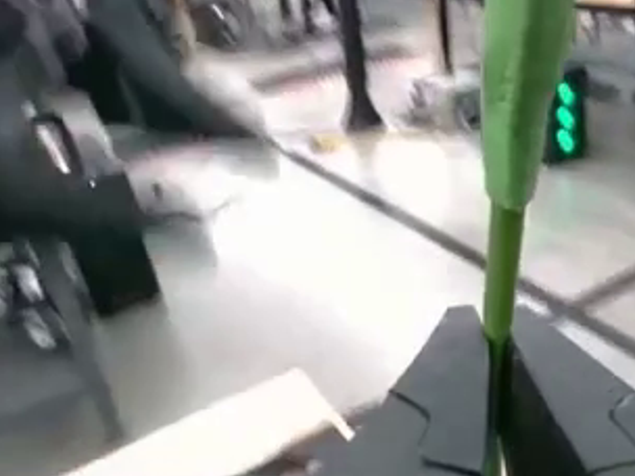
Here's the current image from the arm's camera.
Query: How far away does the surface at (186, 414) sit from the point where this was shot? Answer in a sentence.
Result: The surface at (186, 414) has a depth from the camera of 2.11 meters.
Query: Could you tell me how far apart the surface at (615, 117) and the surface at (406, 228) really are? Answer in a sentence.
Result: Measured in 3D, the distance from the surface at (615, 117) to the surface at (406, 228) is 1.61 meters.
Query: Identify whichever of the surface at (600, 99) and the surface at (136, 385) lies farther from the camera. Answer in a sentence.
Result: Between the surface at (600, 99) and the surface at (136, 385), the object deeper in the scene is the surface at (600, 99).
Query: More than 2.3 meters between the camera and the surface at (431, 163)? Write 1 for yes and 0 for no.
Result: 1
